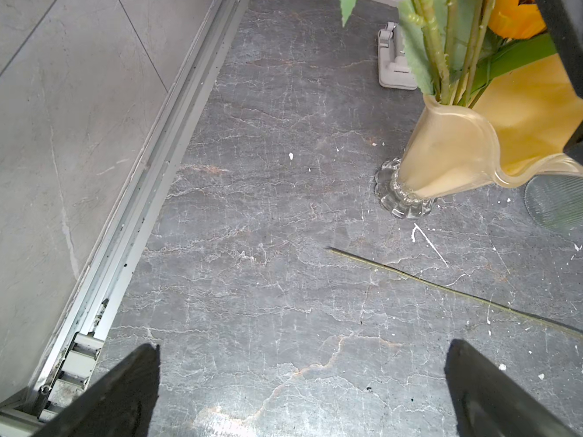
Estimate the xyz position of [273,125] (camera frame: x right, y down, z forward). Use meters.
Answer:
(-0.027, -0.134, 0.441)

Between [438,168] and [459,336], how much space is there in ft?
0.766

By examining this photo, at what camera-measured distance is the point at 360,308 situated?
38.6 cm

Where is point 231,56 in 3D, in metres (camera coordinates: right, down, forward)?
(-0.098, -0.249, 0.466)

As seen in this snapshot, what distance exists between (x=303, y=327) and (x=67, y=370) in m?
0.287

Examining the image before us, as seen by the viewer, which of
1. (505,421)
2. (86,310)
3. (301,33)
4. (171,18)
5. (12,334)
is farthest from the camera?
(301,33)

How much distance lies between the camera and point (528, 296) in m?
0.400

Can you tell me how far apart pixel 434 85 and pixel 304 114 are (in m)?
0.266

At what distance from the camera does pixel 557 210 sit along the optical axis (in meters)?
0.396

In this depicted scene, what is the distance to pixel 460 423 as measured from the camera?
9.1 cm

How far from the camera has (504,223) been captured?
1.385ft

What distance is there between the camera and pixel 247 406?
358mm

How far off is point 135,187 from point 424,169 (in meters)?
0.392

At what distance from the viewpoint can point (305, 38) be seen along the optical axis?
0.480 metres

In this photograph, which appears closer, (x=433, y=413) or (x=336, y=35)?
(x=433, y=413)

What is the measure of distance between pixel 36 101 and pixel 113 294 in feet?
0.727

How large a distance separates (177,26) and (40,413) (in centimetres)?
52.1

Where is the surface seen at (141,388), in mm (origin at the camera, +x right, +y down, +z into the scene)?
(-44, 47, 92)

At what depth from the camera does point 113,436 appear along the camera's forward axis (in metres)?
0.086

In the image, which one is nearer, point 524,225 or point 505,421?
point 505,421

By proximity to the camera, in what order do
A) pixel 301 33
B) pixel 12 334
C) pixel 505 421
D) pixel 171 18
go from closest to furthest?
pixel 505 421, pixel 12 334, pixel 171 18, pixel 301 33

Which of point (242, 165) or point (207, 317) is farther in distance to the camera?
point (242, 165)

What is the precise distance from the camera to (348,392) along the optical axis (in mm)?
365
